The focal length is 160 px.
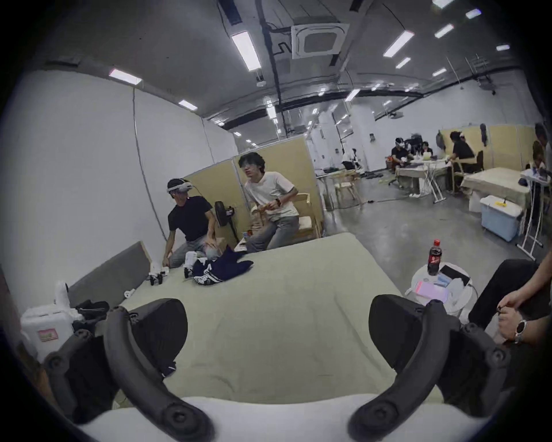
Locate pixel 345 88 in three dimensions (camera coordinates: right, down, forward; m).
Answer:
(2.913, -5.595, 5.008)

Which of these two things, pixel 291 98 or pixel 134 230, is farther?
pixel 291 98

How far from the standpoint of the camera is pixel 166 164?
208.1 centimetres

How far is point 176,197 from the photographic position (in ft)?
4.79

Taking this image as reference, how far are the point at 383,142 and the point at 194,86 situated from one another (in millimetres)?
8247

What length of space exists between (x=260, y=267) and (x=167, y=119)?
300.9cm

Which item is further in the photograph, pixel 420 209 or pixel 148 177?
pixel 420 209

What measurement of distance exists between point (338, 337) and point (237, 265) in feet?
2.56

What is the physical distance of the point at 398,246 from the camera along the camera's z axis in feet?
4.74

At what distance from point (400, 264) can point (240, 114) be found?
282.18 inches

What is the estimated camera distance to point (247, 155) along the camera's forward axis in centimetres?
151.0

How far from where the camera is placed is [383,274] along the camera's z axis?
0.61 meters

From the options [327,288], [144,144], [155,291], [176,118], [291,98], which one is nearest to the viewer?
[327,288]

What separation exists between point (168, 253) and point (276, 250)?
1187mm

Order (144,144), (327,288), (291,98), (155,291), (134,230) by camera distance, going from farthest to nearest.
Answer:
(291,98) > (144,144) > (134,230) > (155,291) > (327,288)

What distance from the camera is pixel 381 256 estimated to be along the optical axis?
1.41 meters

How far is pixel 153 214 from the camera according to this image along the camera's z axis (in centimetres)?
171.2

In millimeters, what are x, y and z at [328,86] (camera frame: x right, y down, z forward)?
(2193, -5636, 5105)

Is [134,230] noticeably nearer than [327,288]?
No

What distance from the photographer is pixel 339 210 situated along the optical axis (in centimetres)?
322.4

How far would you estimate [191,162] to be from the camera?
108.83 inches

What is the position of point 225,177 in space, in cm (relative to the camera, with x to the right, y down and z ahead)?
(-70.5, -60.8, 215.3)

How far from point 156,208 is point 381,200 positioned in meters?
4.01
